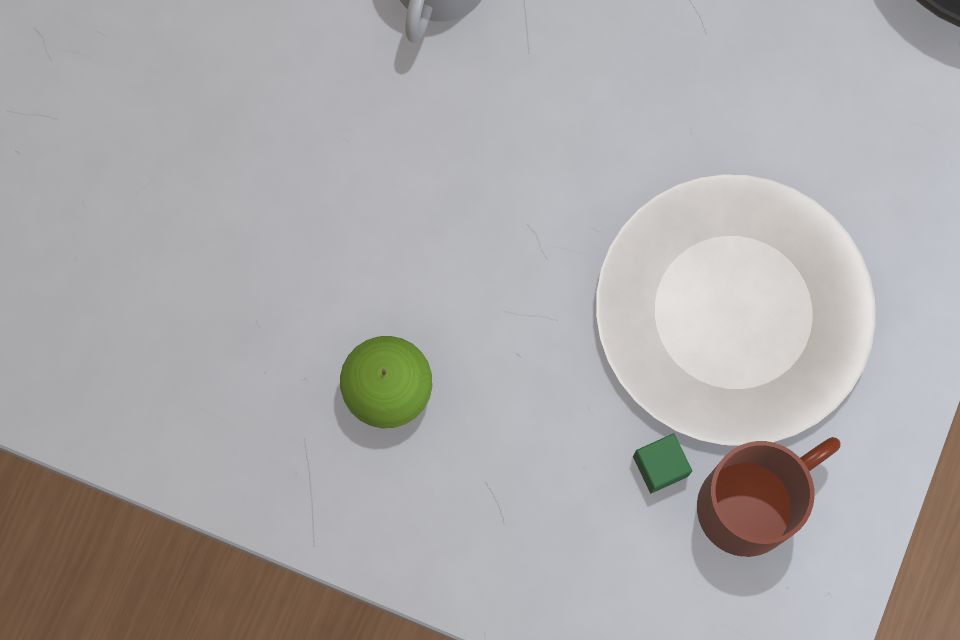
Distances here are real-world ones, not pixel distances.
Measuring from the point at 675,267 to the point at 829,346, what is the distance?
123 mm

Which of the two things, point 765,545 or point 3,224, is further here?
point 3,224

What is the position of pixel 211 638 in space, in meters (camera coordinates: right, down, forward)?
(-0.291, 0.345, 1.979)

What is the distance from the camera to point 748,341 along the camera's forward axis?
130.4 cm

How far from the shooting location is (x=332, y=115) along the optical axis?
1.346m

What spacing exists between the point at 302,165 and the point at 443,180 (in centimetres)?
10.4

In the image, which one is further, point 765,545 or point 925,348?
point 925,348

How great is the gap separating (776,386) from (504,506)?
0.211m

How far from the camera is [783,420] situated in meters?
1.281

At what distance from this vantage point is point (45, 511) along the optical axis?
6.597 feet

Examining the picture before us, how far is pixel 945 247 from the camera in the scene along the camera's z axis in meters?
1.325

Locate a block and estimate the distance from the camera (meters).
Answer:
(662, 463), 1.257 meters

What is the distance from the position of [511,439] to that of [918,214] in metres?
0.341

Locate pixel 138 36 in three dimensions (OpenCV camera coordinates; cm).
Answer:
(-25.5, -21.1, 136.0)

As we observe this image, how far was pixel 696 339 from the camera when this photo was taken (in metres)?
1.304

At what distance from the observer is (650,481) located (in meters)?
1.258

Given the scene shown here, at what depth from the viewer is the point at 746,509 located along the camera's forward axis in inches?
50.21
